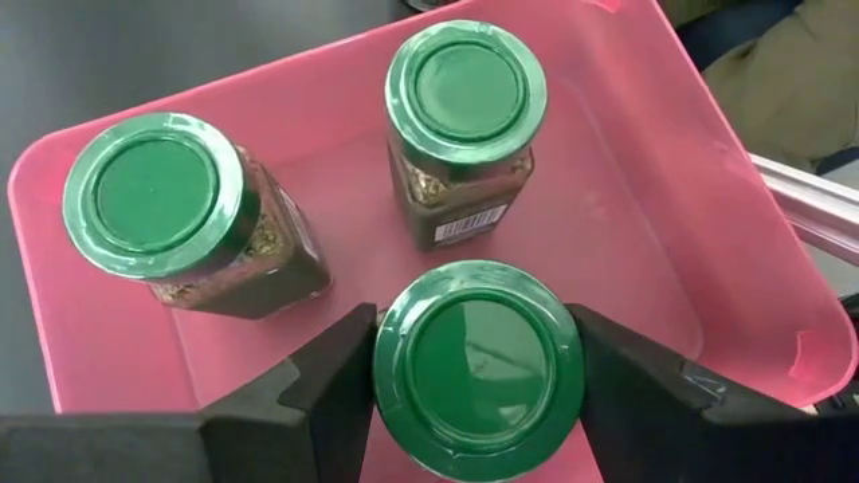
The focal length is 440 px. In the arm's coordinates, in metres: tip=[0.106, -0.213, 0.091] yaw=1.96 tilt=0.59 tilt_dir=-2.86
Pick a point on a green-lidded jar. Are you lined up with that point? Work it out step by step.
Green-lidded jar: at (477, 365)
Going straight down, the gripper lands at: (473, 321)
Offset right in the picture ≈ -0.002 m
Offset up in the picture ≈ -0.010 m
Picture right, in the arm's axes = (cos(yaw), sin(yaw)) = (cos(1.96), sin(1.96)) = (-0.379, 0.925)
Picture up, in the arm's axes = (-sin(yaw), cos(yaw)) = (-0.925, -0.379)
Move = offset right × picture right + offset up × picture up = -0.002 × (-0.379, 0.925) + (-0.010) × (-0.925, -0.379) = (0.010, 0.002) m
New position = tip + move = (0.106, -0.213) + (0.010, 0.002) = (0.116, -0.211) m
Length of the move = √(0.010² + 0.002²) = 0.010 m
Lined up (within 0.02 m)? 0.010 < 0.02, so yes
